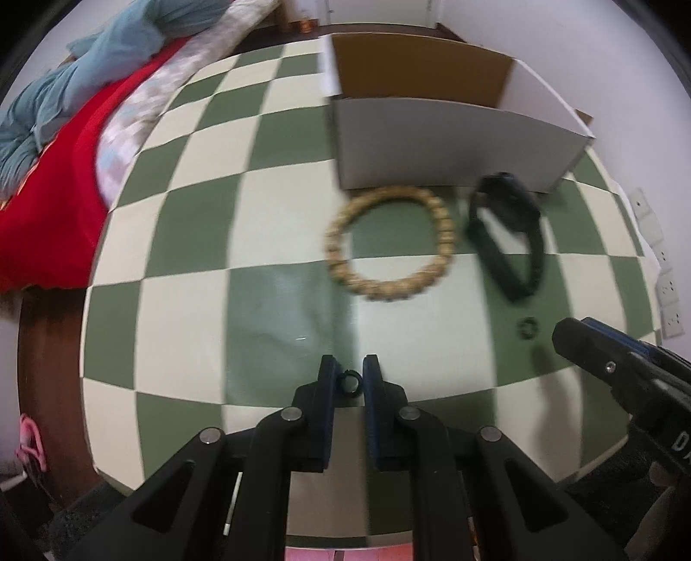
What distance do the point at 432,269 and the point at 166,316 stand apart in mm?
167

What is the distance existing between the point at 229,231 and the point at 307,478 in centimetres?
15.6

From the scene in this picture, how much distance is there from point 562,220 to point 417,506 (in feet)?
0.727

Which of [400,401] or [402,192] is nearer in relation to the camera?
[400,401]

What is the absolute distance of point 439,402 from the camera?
0.409ft

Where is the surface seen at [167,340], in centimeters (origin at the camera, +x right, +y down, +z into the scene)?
(-11.4, 3.0, 13.8)

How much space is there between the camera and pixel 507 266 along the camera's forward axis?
0.426 feet

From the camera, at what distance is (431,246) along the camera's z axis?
5.95 inches

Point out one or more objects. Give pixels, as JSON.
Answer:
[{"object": "small black ring", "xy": [349, 382]}]

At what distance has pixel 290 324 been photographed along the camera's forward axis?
14.0 cm

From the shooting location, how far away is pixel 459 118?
4.19 inches

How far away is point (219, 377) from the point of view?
0.131m

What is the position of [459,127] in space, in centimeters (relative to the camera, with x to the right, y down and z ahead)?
(6.0, -8.9, 11.3)

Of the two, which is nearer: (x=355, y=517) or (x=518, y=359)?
(x=355, y=517)

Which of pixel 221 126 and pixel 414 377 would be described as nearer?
pixel 414 377

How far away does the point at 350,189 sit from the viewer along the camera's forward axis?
0.163 meters

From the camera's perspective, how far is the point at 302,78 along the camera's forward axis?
8.61 inches

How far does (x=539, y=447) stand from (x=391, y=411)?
0.399ft
